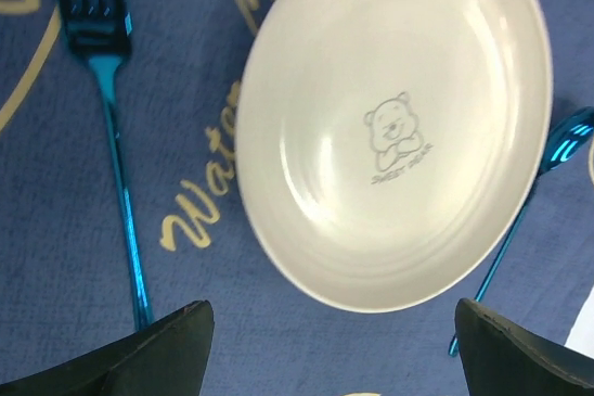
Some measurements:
end effector lateral offset to the thin blue utensil near (97, 20) - 0.09 meters left
the thin teal handle near (103, 64) vs the blue spoon near (573, 131) nearest fingers - the thin teal handle
end effector to the pale plate near (395, 110) axial - 0.13 meters
the pale plate near (395, 110) horizontal offset from tool tip - 0.03 meters right
